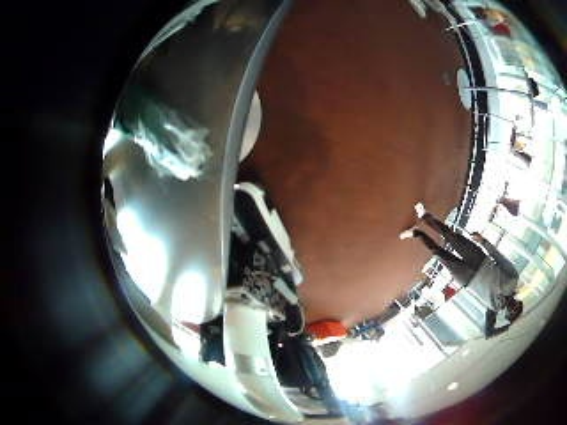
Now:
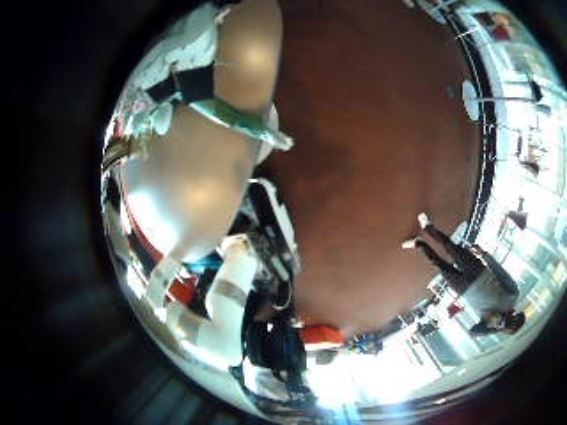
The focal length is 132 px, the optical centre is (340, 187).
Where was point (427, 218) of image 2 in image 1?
[424, 207]
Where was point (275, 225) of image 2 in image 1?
[270, 240]
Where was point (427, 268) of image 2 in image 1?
[421, 253]
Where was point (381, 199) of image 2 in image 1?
[380, 191]
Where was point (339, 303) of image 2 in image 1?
[339, 297]
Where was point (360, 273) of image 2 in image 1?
[359, 266]
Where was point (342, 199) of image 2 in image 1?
[339, 194]
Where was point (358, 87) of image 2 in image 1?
[355, 67]
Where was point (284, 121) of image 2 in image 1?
[267, 106]
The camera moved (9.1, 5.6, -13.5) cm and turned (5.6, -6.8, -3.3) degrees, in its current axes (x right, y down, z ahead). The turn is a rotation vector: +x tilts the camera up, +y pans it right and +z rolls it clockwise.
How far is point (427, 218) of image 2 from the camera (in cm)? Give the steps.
Match in image 1: (424, 207)
Lens distortion: too large to triangulate
Depth ≈ 149.6 cm
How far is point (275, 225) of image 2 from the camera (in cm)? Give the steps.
Match in image 1: (270, 240)
Lens distortion: too large to triangulate
Depth ≈ 74.0 cm
